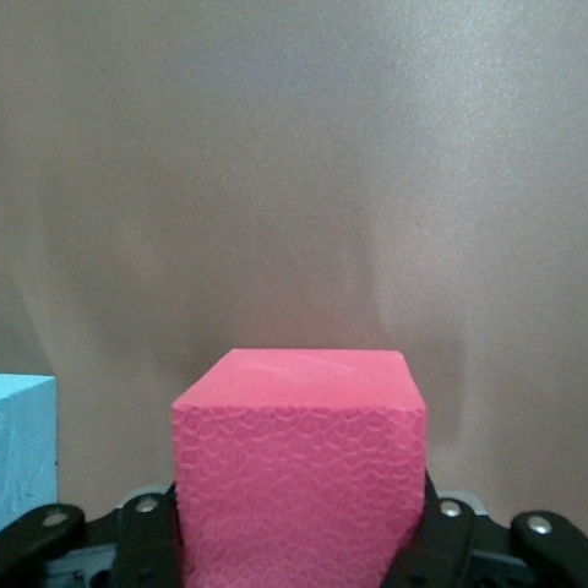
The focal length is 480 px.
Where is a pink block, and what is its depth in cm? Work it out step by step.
Position in the image: (300, 444)
Opposite edges: (177, 468), (424, 468)
Apparent size = 424 - 177 = 247 px
Physical size: about 5.3 cm
Distance from the camera = focal length * physical size / apparent size = 480 * 5.3 / 247 = 10.3 cm
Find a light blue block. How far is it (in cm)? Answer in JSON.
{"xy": [0, 415], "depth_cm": 14.4}
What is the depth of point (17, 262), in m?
0.168
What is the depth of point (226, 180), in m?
0.162
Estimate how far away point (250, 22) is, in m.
0.157
